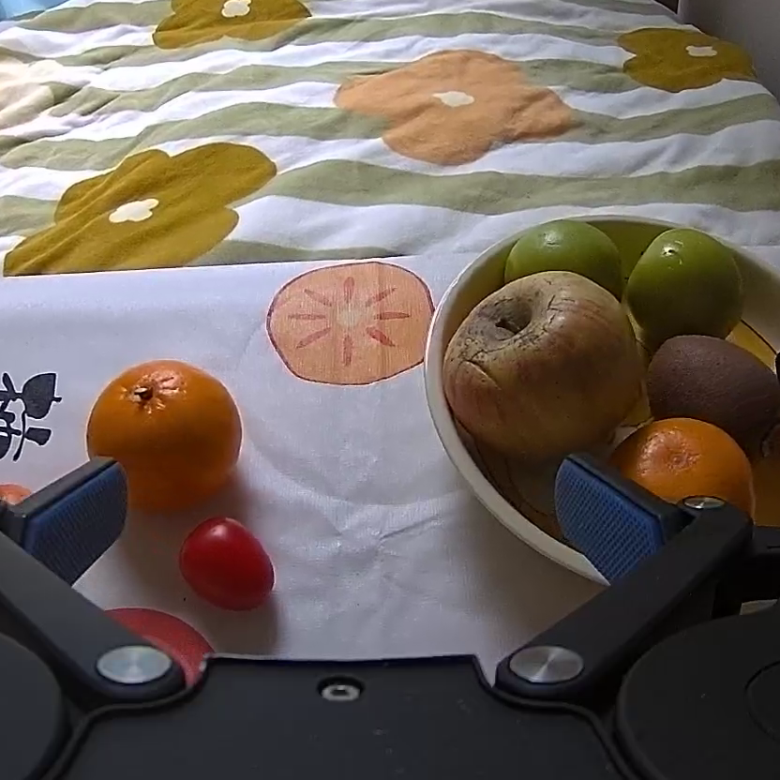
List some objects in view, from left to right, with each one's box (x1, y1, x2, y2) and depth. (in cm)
1. orange fruit: [86, 360, 242, 512], 24.7 cm
2. red cherry tomato: [106, 608, 214, 685], 23.1 cm
3. red cherry tomato: [179, 518, 275, 610], 23.0 cm
4. orange fruit: [266, 262, 433, 385], 33.9 cm
5. green lime: [504, 219, 623, 298], 29.4 cm
6. orange fruit: [611, 418, 754, 515], 21.4 cm
7. green lime: [626, 228, 742, 348], 27.9 cm

